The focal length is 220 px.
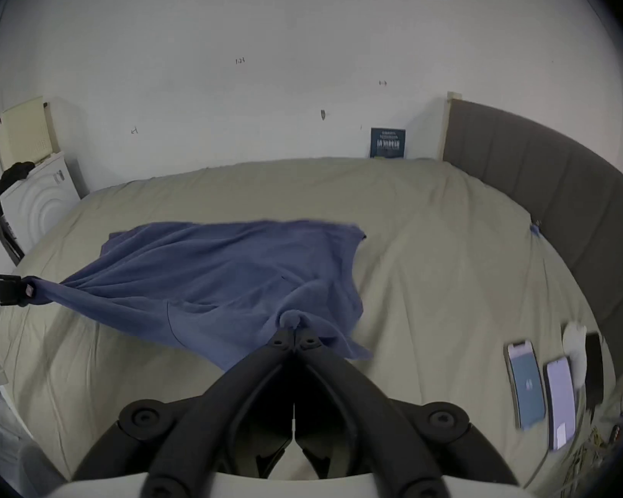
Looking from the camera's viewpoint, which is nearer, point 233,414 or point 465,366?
point 233,414

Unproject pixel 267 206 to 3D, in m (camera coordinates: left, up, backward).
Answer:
(0.114, 0.112, -0.556)

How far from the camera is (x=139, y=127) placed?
780 mm

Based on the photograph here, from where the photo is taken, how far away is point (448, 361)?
23.8 cm

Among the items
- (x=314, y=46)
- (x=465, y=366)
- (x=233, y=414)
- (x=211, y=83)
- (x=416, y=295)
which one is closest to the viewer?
(x=233, y=414)

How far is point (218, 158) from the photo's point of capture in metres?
0.948

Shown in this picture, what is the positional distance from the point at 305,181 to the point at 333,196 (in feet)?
0.442

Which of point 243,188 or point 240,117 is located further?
point 240,117

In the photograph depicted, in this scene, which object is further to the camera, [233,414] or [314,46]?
[314,46]

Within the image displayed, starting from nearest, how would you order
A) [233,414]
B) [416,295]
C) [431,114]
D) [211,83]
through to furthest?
[233,414]
[416,295]
[211,83]
[431,114]

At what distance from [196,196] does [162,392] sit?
0.594 meters

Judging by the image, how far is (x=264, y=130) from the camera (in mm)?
883

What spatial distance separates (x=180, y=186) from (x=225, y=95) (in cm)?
46.3

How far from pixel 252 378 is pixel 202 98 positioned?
1.111 metres

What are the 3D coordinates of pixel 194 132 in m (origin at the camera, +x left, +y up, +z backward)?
(0.563, 0.566, -0.851)

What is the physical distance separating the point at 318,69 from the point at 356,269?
871 mm

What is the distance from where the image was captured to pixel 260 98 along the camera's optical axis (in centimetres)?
78.5

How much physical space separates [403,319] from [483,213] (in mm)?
427

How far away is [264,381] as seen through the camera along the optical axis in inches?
2.66

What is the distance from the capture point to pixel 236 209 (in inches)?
21.69

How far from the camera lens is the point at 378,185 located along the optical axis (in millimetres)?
631

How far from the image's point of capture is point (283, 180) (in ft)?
2.254

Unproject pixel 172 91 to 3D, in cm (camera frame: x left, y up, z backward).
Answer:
(64.6, 74.4, -70.1)
